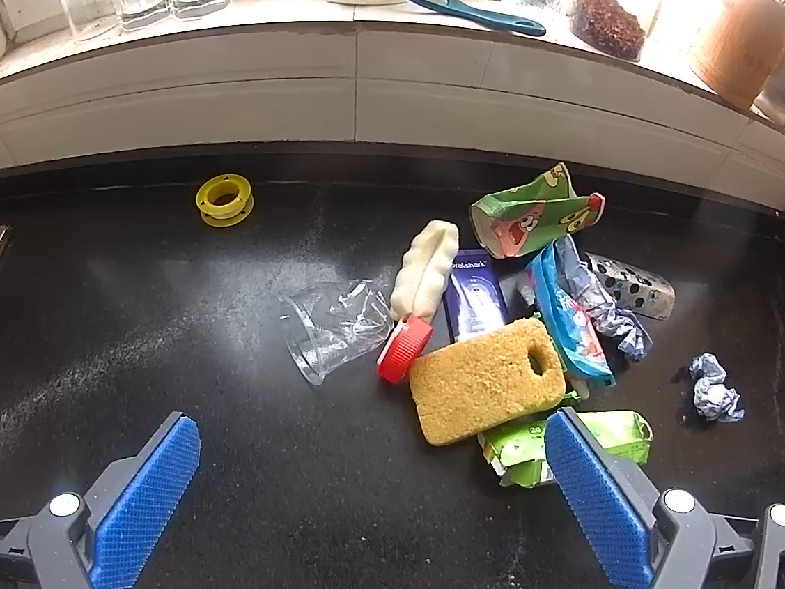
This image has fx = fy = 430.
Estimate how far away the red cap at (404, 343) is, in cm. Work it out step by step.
Physical span ≈ 5.1 cm
Edge pixels: (383, 380), (420, 318)
Apparent span = sqrt((420 - 383)^2 + (380 - 318)^2) = 72 px
Depth = focal length * physical span / apparent span = 430 * 5.1 / 72 = 30.5 cm
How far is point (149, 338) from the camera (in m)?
0.335
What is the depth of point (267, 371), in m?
0.325
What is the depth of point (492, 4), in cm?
31.7
